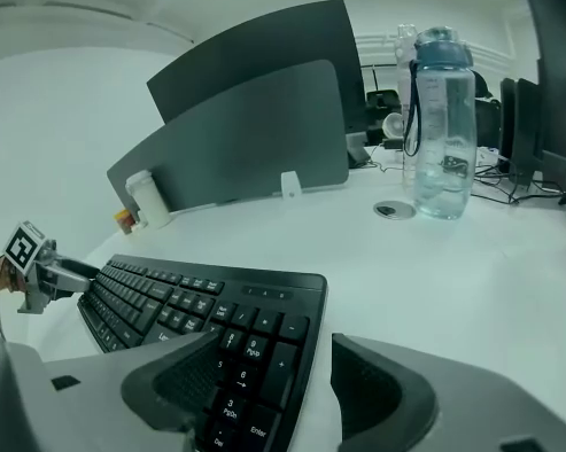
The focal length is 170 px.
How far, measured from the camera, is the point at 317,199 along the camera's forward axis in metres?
0.355

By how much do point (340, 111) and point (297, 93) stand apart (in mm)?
84

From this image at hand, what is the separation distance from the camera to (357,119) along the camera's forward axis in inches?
16.80

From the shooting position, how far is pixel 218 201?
1.490 ft

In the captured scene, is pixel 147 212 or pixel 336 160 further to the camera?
pixel 147 212

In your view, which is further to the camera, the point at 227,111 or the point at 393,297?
the point at 227,111

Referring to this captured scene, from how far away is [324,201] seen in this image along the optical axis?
338mm

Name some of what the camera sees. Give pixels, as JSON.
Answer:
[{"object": "keyboard", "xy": [235, 335]}]

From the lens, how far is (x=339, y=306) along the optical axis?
14.1 cm

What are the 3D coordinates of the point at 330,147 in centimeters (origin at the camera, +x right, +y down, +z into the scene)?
(9.2, -15.6, 32.8)

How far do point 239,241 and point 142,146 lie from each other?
43.6 cm

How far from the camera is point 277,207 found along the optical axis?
0.366 m

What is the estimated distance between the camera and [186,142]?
377 mm

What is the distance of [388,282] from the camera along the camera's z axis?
0.150 metres

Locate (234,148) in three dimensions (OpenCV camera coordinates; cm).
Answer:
(-10.5, -17.5, 36.8)

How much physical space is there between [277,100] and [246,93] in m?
0.064

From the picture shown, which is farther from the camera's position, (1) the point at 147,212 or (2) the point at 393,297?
(1) the point at 147,212

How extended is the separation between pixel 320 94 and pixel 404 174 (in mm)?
217
